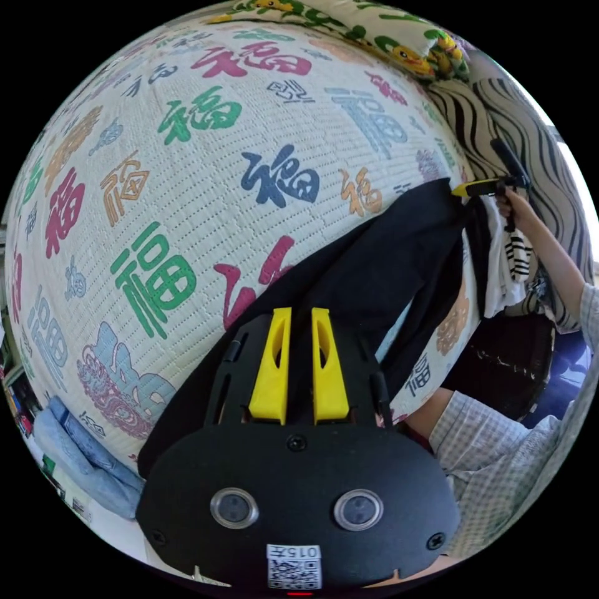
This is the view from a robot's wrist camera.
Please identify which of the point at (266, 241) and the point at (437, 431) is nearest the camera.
The point at (266, 241)
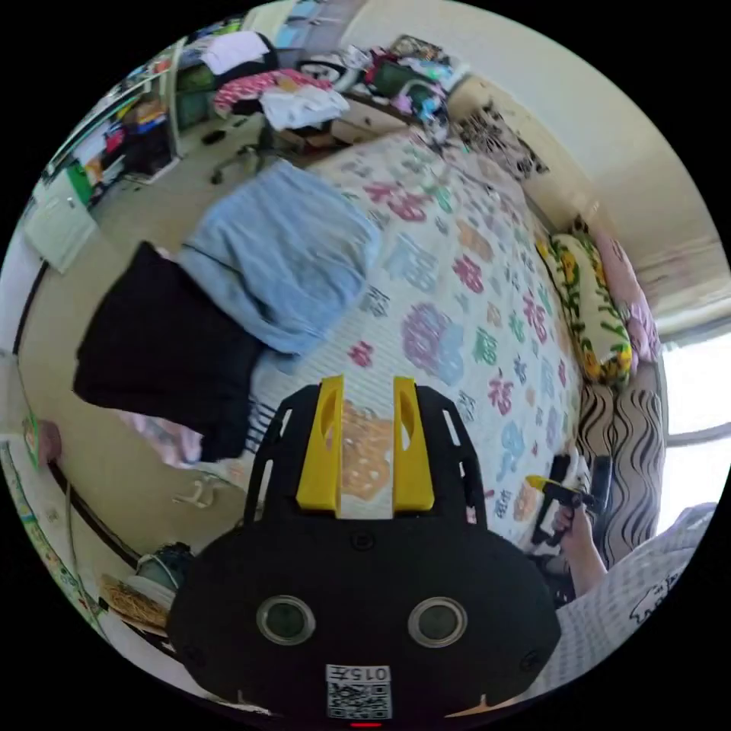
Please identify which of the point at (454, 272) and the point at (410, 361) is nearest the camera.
The point at (410, 361)
